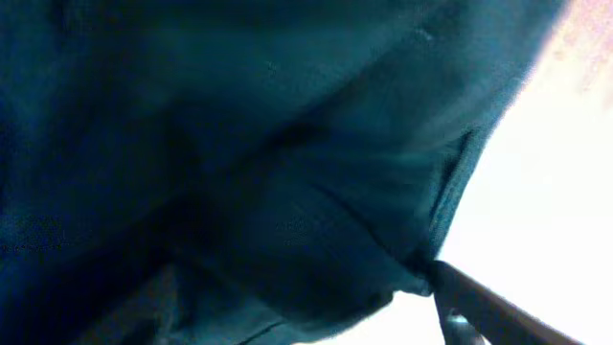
- Need to align with the dark cloth near (305, 111): what's my horizontal and vertical correction?
- 0.000 metres to the right, then 0.051 metres up
